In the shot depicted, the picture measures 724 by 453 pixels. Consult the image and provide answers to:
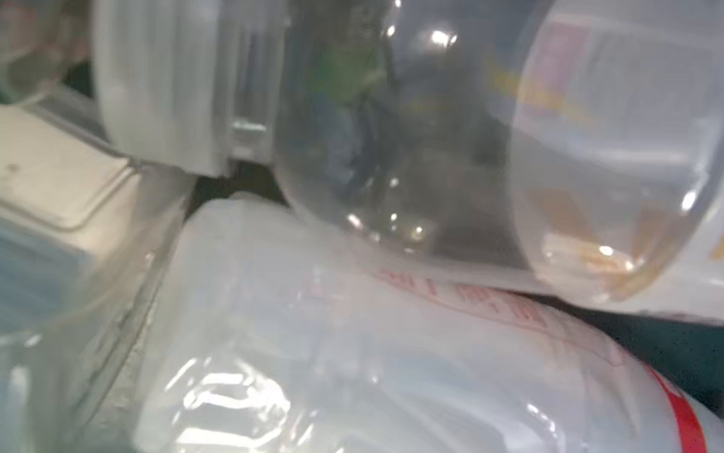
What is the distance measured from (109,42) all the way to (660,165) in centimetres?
7.7

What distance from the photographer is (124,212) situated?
3.43 inches

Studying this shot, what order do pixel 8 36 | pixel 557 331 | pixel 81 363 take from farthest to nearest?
pixel 557 331, pixel 81 363, pixel 8 36

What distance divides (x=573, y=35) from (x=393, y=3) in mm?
24

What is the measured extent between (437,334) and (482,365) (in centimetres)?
1.2

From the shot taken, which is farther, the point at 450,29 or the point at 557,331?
the point at 557,331

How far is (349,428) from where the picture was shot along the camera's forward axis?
10.1 centimetres

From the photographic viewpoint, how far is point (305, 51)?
2.92 inches

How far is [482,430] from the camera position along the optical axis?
107 millimetres

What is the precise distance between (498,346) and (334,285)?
40 millimetres

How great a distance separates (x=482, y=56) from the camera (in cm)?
7.3

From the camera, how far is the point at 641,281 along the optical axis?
8.1 cm

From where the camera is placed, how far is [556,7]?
71 millimetres

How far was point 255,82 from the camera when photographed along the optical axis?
0.246 feet

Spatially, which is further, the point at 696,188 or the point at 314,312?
the point at 314,312

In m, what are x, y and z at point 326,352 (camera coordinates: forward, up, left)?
(0.095, -0.022, 0.007)

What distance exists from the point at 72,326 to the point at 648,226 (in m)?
0.089

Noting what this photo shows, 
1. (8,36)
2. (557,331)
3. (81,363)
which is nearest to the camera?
(8,36)

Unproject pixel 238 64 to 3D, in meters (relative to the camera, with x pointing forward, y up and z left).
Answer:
(0.073, 0.022, 0.018)

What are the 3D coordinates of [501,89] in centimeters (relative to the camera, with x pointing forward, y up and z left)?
(7.3, 1.8, -1.9)

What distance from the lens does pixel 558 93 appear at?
0.072 m

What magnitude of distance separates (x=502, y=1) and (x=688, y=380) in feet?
0.543
